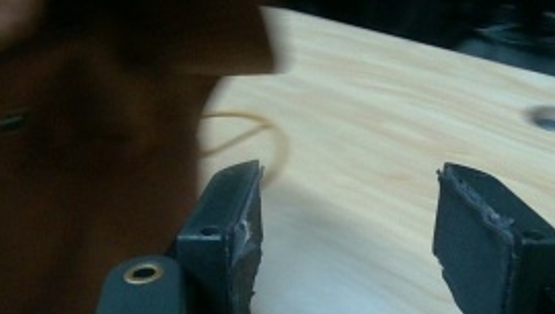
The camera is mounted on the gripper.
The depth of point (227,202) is 3.3in.
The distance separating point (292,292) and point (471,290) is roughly 9.8in.
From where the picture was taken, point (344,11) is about 72.5in away.
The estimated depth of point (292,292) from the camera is 12.6in.
